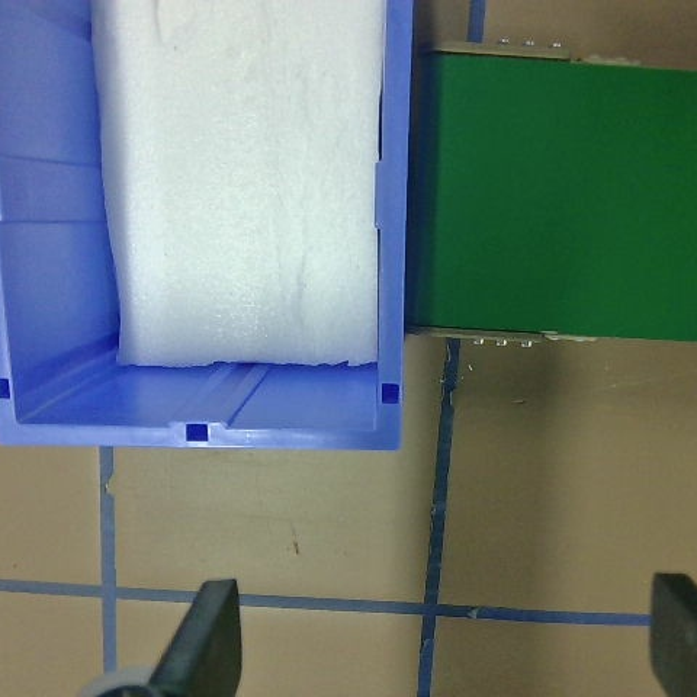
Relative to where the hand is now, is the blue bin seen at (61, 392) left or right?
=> left
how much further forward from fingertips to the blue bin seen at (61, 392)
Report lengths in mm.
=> 212 mm
